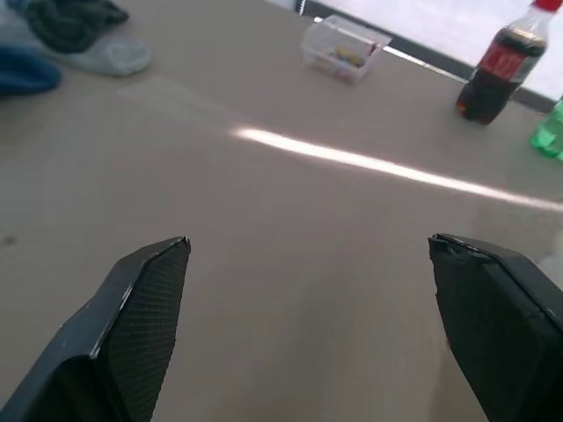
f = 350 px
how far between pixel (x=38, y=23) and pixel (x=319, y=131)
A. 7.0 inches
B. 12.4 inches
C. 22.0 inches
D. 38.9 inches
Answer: B
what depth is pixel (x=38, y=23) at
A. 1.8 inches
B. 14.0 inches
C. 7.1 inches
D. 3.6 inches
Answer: B
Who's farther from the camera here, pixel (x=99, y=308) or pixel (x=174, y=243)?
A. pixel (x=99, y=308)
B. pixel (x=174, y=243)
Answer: B
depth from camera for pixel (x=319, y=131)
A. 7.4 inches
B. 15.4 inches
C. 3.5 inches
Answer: B
